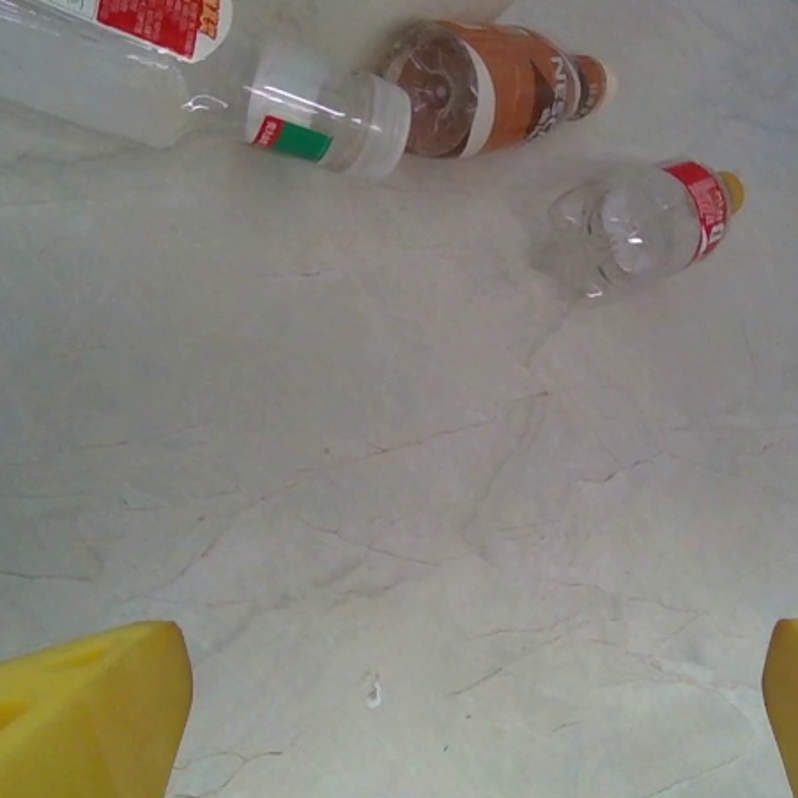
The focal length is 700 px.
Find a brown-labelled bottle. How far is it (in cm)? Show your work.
Pixel: (487, 89)
Endpoints: (498, 27), (498, 147)
Size in pixels = 147 - 27 = 120 px
Actual size ≈ 5.2 cm
Distance = focal length * actual size / size in pixels = 700 * 5.2 / 120 = 30.3 cm
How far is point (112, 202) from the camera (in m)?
0.254
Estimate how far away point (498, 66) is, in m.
0.300
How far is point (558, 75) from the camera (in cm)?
33.9
